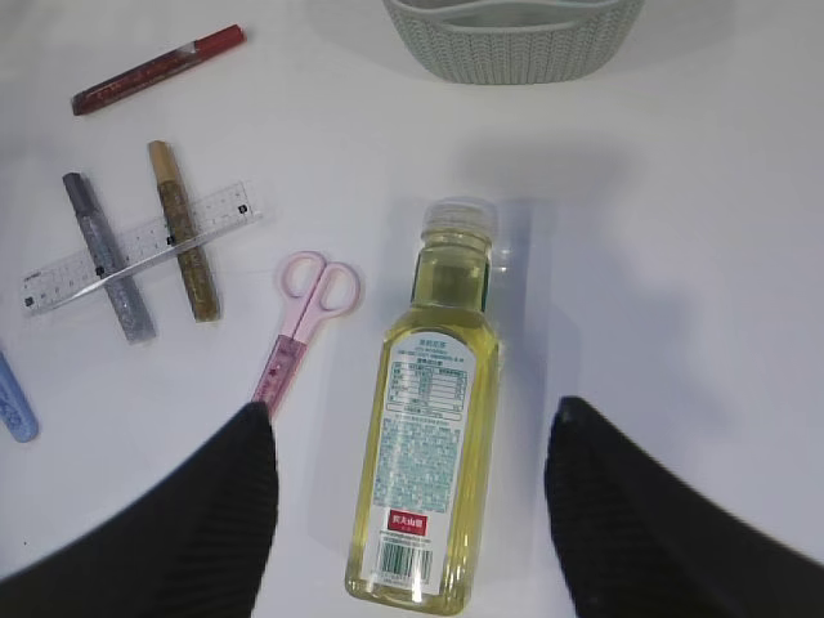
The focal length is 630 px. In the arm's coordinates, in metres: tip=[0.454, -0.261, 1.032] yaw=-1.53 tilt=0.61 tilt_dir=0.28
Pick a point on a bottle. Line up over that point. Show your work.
Bottle: pixel (431, 426)
Where the gripper would land: (464, 402)
Error right in the picture ≈ -0.015 m
Error up in the picture ≈ -0.011 m
Picture right, in the arm's axes = (cos(yaw), sin(yaw)) = (cos(-1.53), sin(-1.53)) = (0.041, -0.999)
Picture up, in the arm's axes = (-sin(yaw), cos(yaw)) = (0.999, 0.041)
Move = error right × picture right + error up × picture up = -0.015 × (0.041, -0.999) + (-0.011) × (0.999, 0.041) = (-0.012, 0.015) m
New position = tip + move = (0.454, -0.261) + (-0.012, 0.015) = (0.442, -0.246) m
Distance to move = √((-0.012)² + 0.015²) = 0.019 m
Lined up before the move (within 0.02 m)? 0.019 < 0.02, so yes
